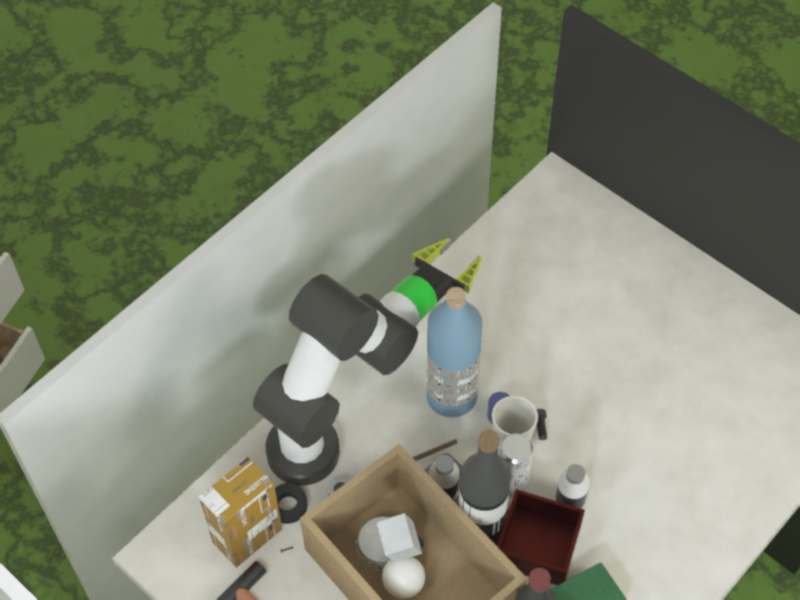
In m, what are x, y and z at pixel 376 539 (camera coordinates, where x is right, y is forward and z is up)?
(-0.037, 2.239, -0.381)

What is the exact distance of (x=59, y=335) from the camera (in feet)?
11.489

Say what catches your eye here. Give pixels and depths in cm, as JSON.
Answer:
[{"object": "cup", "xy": [514, 417], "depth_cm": 234.1}, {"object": "bin", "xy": [540, 534], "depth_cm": 227.7}]

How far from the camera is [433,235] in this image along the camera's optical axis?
2.932 meters

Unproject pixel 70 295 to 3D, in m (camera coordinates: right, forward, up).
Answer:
(-0.836, 3.568, 0.011)

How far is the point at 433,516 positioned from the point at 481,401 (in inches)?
9.65

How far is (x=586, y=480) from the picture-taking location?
2.241m

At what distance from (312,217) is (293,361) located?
385 millimetres

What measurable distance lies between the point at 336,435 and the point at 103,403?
1.265 feet

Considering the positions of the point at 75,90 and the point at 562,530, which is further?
the point at 75,90

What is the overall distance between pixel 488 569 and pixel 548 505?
5.84 inches

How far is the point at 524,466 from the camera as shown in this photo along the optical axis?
7.297 ft

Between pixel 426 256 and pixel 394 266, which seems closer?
pixel 426 256

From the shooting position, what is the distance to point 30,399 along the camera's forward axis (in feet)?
6.971

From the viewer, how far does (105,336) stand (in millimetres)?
2186

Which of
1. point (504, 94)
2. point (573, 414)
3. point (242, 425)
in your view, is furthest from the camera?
point (504, 94)

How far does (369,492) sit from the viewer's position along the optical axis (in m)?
2.261

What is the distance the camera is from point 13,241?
3663 millimetres
